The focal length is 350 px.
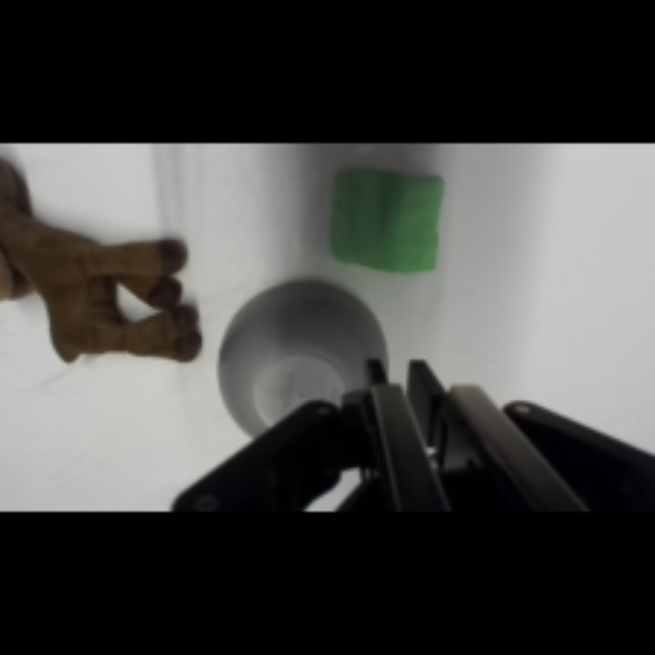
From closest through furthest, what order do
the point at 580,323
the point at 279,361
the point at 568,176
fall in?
the point at 279,361
the point at 568,176
the point at 580,323

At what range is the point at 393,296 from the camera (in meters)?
0.345

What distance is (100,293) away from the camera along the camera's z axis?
308 mm

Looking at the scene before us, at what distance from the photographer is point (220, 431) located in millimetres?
380

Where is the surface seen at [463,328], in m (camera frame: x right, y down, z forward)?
(0.136, -0.003, 0.356)

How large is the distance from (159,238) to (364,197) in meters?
0.188

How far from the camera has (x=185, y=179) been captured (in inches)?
12.24

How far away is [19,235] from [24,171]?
0.208 feet

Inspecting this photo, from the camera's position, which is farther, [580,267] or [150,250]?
[580,267]

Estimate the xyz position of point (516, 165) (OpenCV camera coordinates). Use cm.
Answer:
(16.8, -15.0, 31.7)

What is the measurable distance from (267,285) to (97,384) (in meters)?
0.204

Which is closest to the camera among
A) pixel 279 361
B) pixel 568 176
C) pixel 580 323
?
pixel 279 361

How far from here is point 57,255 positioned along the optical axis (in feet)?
0.939

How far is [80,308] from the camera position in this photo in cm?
29.8

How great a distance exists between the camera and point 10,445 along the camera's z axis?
37.7cm

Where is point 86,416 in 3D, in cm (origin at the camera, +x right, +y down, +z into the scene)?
(-25.4, 8.9, 37.0)

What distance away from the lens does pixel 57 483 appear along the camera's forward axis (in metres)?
0.392

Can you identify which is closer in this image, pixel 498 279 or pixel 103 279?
pixel 103 279

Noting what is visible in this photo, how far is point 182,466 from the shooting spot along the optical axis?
1.280 ft

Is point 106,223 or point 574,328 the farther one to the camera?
point 574,328

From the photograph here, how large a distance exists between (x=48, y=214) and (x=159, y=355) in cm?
15.7

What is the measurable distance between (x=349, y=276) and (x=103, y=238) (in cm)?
22.7

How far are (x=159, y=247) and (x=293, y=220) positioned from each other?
0.391ft
